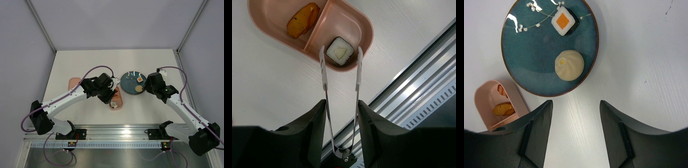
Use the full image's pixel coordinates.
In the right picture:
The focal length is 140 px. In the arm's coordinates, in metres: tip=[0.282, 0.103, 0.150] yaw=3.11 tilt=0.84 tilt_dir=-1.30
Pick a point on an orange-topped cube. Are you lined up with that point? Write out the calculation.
Orange-topped cube: pixel (564, 21)
Going straight down, the gripper lands at: (597, 89)
Gap right in the image ≈ -0.054 m
Gap up in the image ≈ 0.128 m
Image right, in the arm's axes = (cos(yaw), sin(yaw)) = (cos(3.11), sin(3.11)) = (-1.000, 0.032)
Image up, in the arm's axes = (-sin(yaw), cos(yaw)) = (-0.032, -1.000)
Move = gap right × image right + gap up × image up = -0.054 × (-1.000, 0.032) + 0.128 × (-0.032, -1.000) = (0.050, -0.130) m
Goal = tip + move = (0.282, 0.103) + (0.050, -0.130) = (0.332, -0.027) m
Distance to move = √(0.050² + (-0.130)²) = 0.139 m
Lined up (within 0.02 m)? 0.139 ≥ 0.02, so no
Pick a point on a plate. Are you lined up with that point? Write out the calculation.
Plate: pixel (527, 45)
Going straight down, the gripper lands at: (597, 89)
Gap right in the image ≈ -0.154 m
Gap up in the image ≈ 0.095 m
Image right, in the arm's axes = (cos(yaw), sin(yaw)) = (cos(3.11), sin(3.11)) = (-1.000, 0.032)
Image up, in the arm's axes = (-sin(yaw), cos(yaw)) = (-0.032, -1.000)
Move = gap right × image right + gap up × image up = -0.154 × (-1.000, 0.032) + 0.095 × (-0.032, -1.000) = (0.151, -0.100) m
Goal = tip + move = (0.282, 0.103) + (0.151, -0.100) = (0.433, 0.003) m
Distance to move = √(0.151² + (-0.100)²) = 0.181 m
Lined up (within 0.02 m)? 0.181 ≥ 0.02, so no
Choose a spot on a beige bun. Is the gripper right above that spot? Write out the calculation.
Beige bun: pixel (569, 65)
Going straight down, the gripper lands at: (597, 89)
Gap right in the image ≈ -0.041 m
Gap up in the image ≈ 0.048 m
Image right, in the arm's axes = (cos(yaw), sin(yaw)) = (cos(3.11), sin(3.11)) = (-1.000, 0.032)
Image up, in the arm's axes = (-sin(yaw), cos(yaw)) = (-0.032, -1.000)
Move = gap right × image right + gap up × image up = -0.041 × (-1.000, 0.032) + 0.048 × (-0.032, -1.000) = (0.039, -0.049) m
Goal = tip + move = (0.282, 0.103) + (0.039, -0.049) = (0.321, 0.054) m
Distance to move = √(0.039² + (-0.049)²) = 0.063 m
Lined up (within 0.02 m)? 0.063 ≥ 0.02, so no
